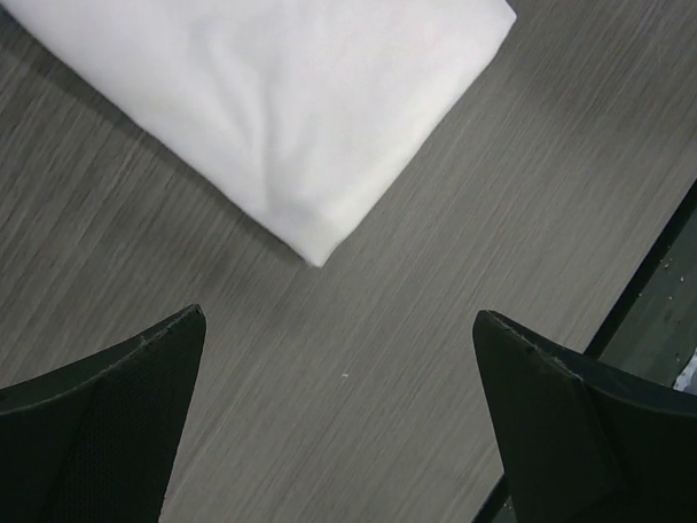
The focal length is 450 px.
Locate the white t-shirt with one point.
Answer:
[260,109]

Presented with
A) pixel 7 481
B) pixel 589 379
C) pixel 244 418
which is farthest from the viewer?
pixel 244 418

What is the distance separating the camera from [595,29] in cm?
27.1

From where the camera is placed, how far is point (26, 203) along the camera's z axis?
0.604 feet

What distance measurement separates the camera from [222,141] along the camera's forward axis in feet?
0.622

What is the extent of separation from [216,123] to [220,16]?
0.041 meters

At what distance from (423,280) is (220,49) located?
16.3cm

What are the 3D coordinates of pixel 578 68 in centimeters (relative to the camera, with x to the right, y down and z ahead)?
(14.2, -11.9, 27.4)

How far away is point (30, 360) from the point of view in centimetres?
19.9

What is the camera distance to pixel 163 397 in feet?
0.377

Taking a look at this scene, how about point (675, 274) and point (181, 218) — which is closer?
point (181, 218)

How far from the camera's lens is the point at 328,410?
0.267m

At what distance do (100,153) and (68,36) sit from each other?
48mm

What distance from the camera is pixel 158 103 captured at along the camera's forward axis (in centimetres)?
17.5

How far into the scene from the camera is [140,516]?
0.337 feet

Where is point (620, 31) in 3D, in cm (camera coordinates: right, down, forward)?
(17.2, -14.5, 27.9)

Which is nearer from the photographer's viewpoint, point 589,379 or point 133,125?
point 589,379

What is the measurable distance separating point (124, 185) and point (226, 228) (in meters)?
0.048
